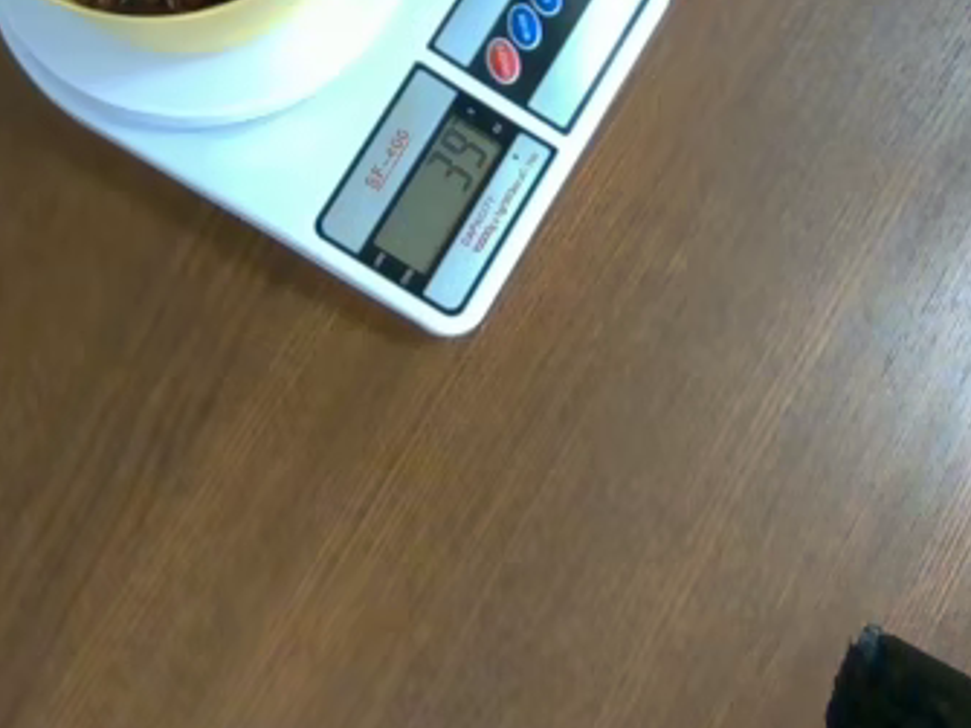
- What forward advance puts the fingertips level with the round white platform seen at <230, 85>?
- 0.233 m
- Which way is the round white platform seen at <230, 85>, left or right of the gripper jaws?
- left
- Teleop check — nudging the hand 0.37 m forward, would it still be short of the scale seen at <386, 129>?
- no
